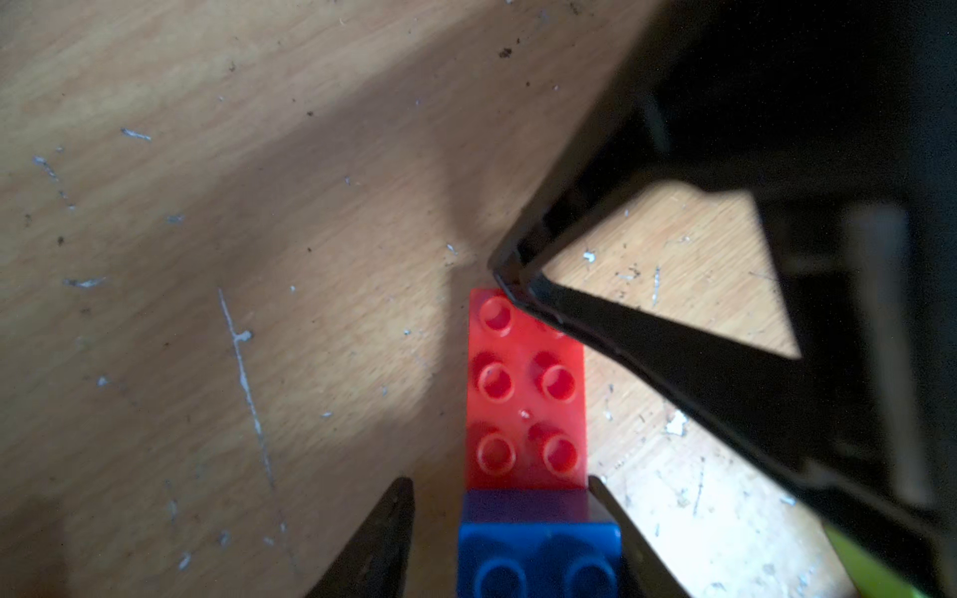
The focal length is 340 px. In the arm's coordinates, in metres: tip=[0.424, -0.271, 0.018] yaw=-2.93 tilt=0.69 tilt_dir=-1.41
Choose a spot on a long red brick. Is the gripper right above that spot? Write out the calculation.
Long red brick: at (525, 393)
Where the gripper would land: (489, 492)
Gap right in the picture ~ 0.009 m
Gap up in the picture ~ 0.026 m
Picture right, in the arm's axes = (cos(yaw), sin(yaw)) = (cos(-2.93), sin(-2.93)) = (-0.978, -0.210)
Picture up, in the arm's axes = (-sin(yaw), cos(yaw)) = (0.210, -0.978)
Move = gap right * picture right + gap up * picture up = 0.009 * (-0.978, -0.210) + 0.026 * (0.210, -0.978) = (-0.003, -0.027) m
Goal = tip + move = (0.424, -0.271) + (-0.003, -0.027) = (0.421, -0.298) m
Length of the move = sqrt((-0.003)**2 + (-0.027)**2) = 0.027 m
Lined up (within 0.02 m)? 0.027 >= 0.02, so no
